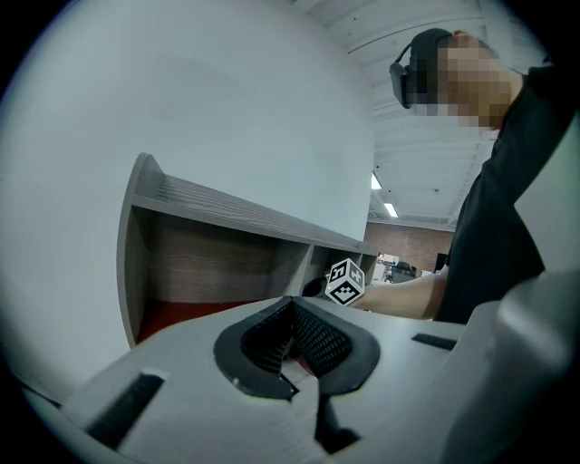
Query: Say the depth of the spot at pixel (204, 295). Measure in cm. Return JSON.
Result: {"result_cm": 27.9}
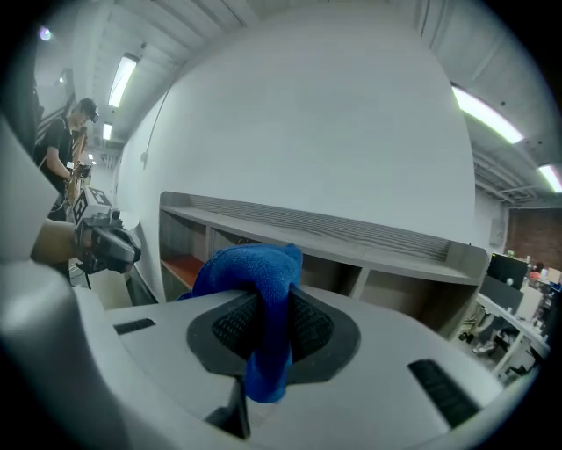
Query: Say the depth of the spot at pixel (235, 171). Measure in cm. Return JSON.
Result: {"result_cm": 40.4}
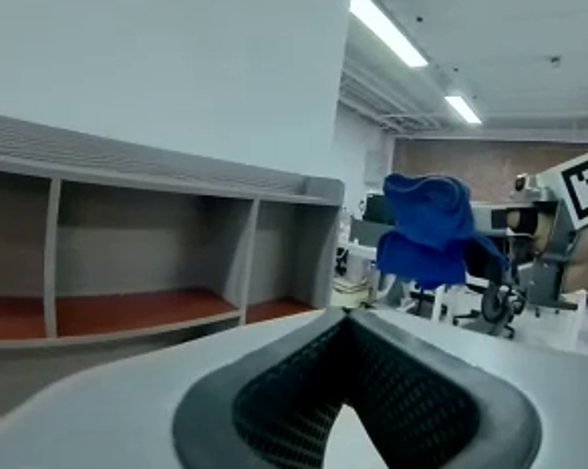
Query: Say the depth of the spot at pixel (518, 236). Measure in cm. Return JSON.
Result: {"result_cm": 25.7}
